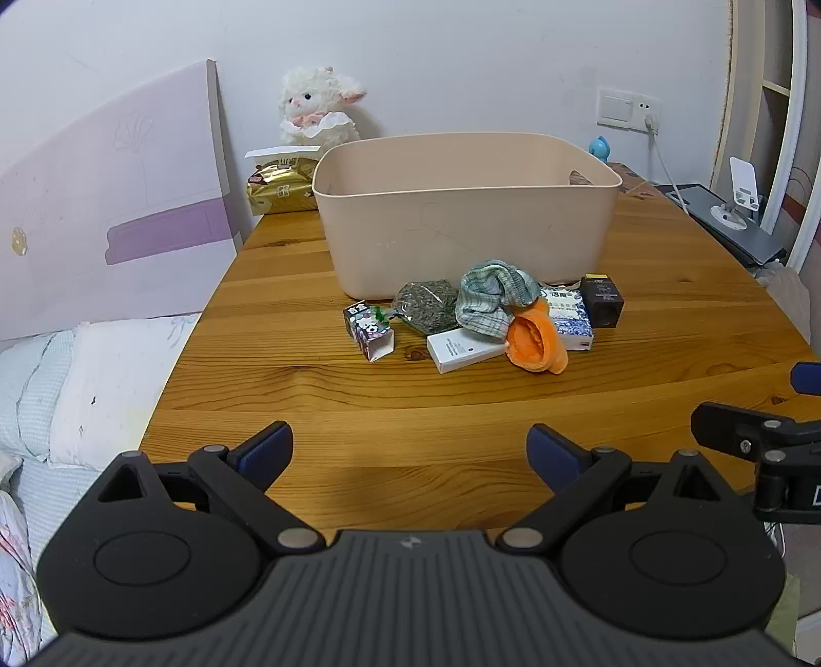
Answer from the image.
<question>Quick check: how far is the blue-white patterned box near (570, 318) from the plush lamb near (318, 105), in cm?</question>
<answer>Best guess: 54.8 cm.</answer>
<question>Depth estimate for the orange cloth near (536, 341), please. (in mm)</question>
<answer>Roughly 309 mm from the viewpoint.</answer>
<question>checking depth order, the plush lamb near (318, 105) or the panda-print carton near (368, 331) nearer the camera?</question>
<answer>The panda-print carton, I think.</answer>
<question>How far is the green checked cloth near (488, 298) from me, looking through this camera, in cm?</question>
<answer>Estimated at 28.4 cm.</answer>
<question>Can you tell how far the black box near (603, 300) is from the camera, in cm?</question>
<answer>Approximately 32.6 cm.</answer>
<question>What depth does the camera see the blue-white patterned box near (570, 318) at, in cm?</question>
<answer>Roughly 32.2 cm from the viewpoint.</answer>
